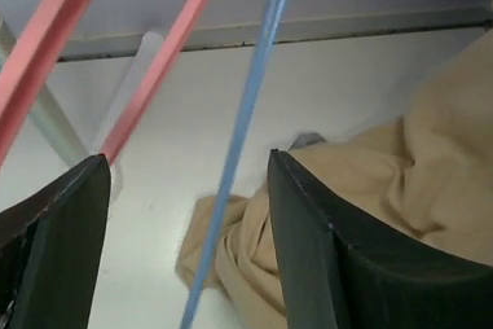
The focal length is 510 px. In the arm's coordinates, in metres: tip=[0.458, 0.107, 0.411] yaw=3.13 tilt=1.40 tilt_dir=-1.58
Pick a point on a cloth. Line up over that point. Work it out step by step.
Cloth: pixel (492, 171)
Where the gripper would land: (221, 321)
Offset right in the image ≈ 0.227 m
Offset up in the image ≈ 0.094 m
Image right, in the arm's axes = (cos(yaw), sin(yaw)) = (cos(3.13), sin(3.13)) = (-1.000, 0.012)
Image up, in the arm's axes = (-sin(yaw), cos(yaw)) = (-0.012, -1.000)
Move = offset right * image right + offset up * image up = 0.227 * (-1.000, 0.012) + 0.094 * (-0.012, -1.000) = (-0.228, -0.091) m
Goal = tip + move = (0.458, 0.107) + (-0.228, -0.091) = (0.230, 0.016) m
Length of the move = sqrt((-0.228)^2 + (-0.091)^2) = 0.245 m
Already lined up (within 0.02 m)? 0.245 >= 0.02, so no
